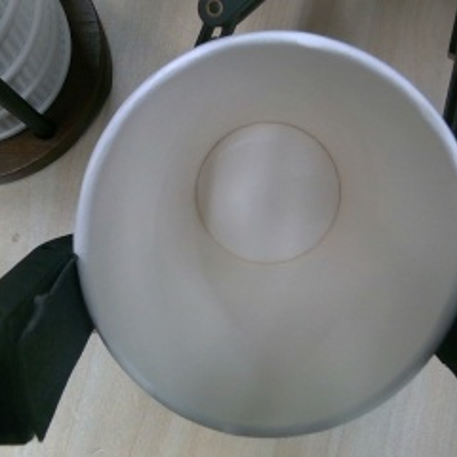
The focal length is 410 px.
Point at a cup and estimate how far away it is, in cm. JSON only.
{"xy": [267, 191], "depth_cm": 12.3}
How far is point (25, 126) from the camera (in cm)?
16.1
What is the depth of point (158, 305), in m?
0.093
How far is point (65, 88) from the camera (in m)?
0.164
